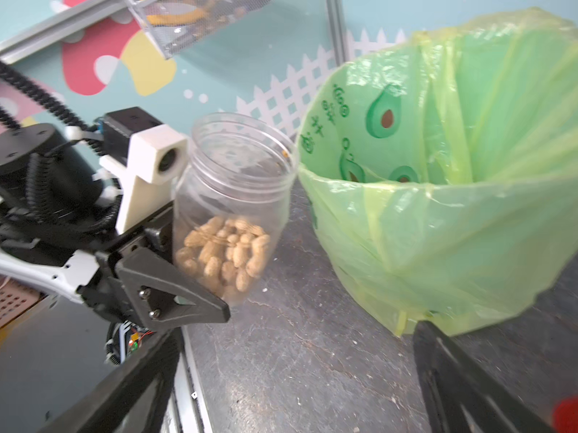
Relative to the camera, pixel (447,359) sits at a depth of 3.0 inches.
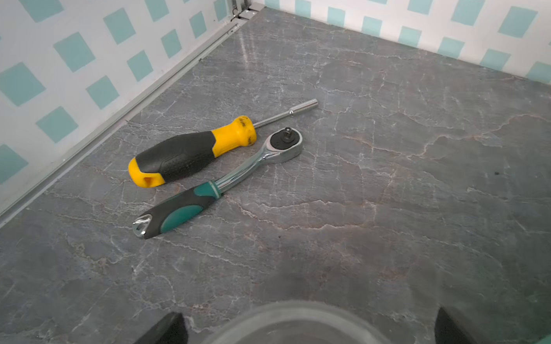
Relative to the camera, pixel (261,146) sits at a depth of 10.3 inches.
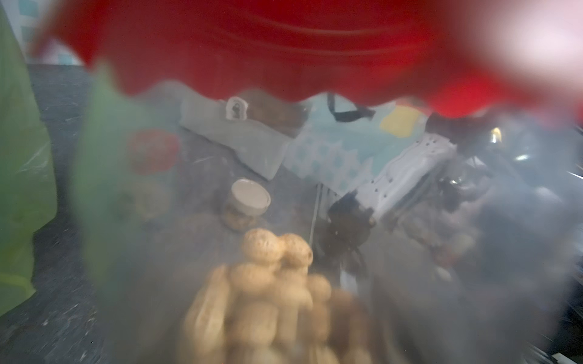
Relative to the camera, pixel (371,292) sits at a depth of 5.0 inches.
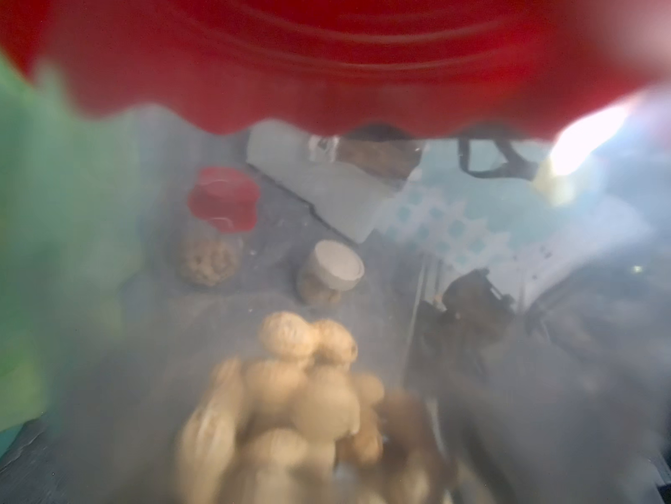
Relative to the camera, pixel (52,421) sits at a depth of 8.1 inches.
